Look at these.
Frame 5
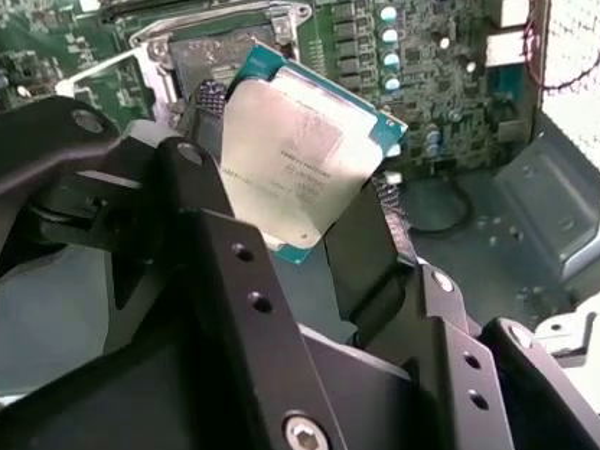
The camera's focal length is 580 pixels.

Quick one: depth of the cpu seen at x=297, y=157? 0.146m
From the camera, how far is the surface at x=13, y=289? 0.343m
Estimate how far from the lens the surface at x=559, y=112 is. 0.291m
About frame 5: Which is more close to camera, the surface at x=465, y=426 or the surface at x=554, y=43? The surface at x=465, y=426
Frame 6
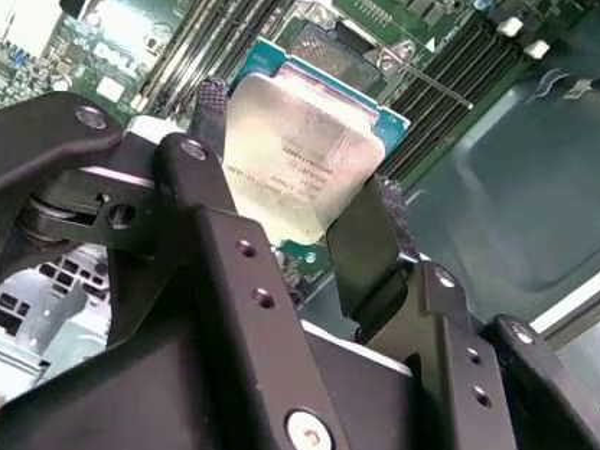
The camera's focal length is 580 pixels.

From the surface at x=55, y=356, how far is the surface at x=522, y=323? 0.288m
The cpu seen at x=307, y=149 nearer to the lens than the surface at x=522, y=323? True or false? False
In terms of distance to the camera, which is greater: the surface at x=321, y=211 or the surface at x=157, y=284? The surface at x=321, y=211
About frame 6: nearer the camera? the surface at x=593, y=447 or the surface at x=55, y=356 The surface at x=593, y=447
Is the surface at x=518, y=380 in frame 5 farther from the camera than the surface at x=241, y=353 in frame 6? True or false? True
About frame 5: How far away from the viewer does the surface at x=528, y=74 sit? 0.316m
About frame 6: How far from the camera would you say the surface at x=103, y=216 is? 0.100m
